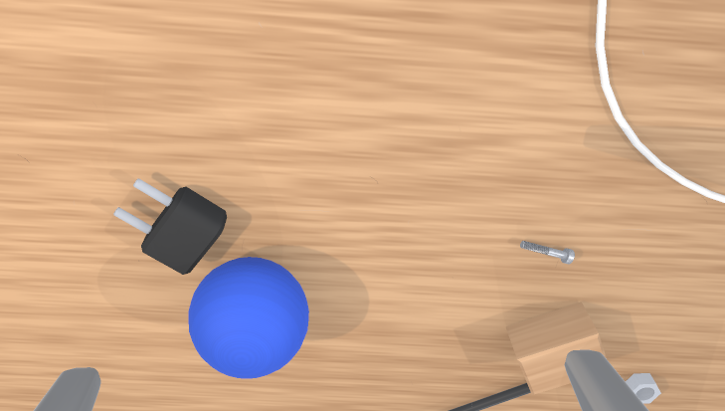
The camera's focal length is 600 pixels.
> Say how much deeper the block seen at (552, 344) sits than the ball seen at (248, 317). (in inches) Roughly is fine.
2
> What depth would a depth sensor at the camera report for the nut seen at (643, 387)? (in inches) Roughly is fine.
14
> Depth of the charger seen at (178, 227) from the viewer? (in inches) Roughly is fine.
11
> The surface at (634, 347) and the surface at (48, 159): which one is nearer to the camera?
surface at (48, 159)
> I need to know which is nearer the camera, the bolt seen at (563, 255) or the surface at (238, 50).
surface at (238, 50)
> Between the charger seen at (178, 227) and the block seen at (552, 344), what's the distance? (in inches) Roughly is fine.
8
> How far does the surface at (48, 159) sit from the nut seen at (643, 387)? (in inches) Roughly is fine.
13
